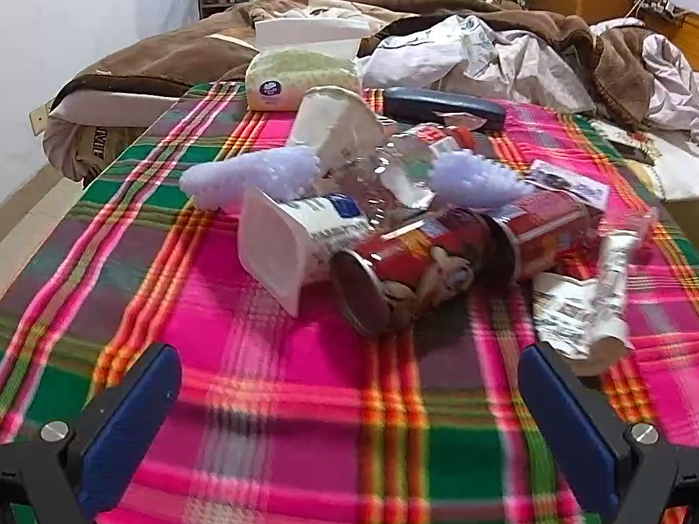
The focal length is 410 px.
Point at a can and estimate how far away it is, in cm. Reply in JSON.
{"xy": [395, 275], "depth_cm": 19.5}
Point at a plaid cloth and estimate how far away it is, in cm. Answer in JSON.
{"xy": [322, 478], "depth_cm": 15.2}
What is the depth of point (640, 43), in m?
0.89
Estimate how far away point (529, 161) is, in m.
0.40
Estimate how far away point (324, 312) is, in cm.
23.1
